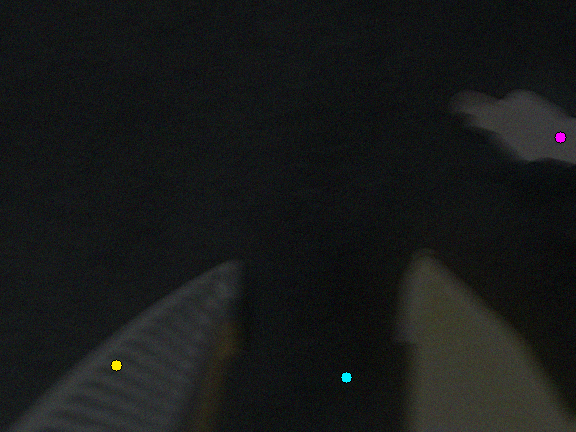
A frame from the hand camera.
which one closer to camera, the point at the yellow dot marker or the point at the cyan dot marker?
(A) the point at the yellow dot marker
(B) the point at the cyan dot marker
A
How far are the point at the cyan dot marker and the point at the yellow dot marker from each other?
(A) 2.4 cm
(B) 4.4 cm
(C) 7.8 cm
C
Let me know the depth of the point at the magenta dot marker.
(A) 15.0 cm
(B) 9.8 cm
A
